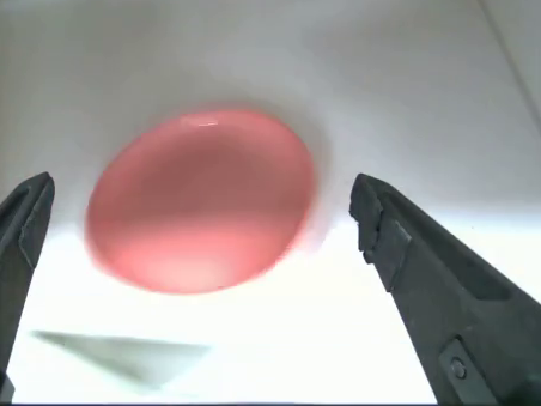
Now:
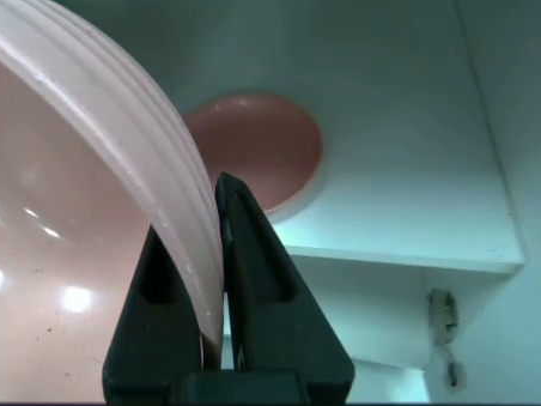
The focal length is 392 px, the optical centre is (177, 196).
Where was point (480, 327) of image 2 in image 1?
out of view
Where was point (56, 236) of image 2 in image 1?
out of view
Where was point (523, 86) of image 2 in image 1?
out of view
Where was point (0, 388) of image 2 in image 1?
out of view
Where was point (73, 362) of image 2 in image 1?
out of view
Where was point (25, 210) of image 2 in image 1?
out of view
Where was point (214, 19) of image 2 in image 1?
[155, 17]
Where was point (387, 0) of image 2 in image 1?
out of view
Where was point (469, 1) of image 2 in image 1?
out of view
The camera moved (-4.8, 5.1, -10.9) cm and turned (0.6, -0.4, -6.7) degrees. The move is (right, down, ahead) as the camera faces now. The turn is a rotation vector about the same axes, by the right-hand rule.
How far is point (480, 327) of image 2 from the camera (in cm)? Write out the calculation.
In image 1: out of view, so can't triangulate
Depth ~ 31.5 cm
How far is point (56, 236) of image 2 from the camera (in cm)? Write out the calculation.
In image 1: out of view, so can't triangulate
Depth ~ 15.1 cm
